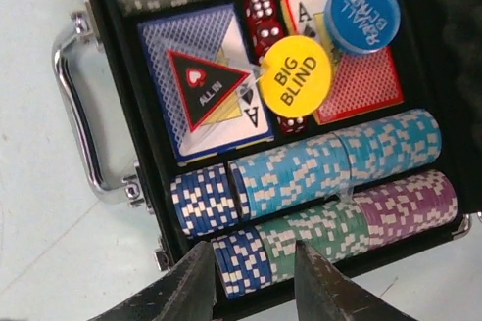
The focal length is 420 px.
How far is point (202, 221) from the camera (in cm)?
25.1
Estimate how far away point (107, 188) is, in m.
0.27
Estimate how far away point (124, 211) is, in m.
0.28
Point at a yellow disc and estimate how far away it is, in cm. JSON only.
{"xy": [296, 81], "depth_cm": 26.2}
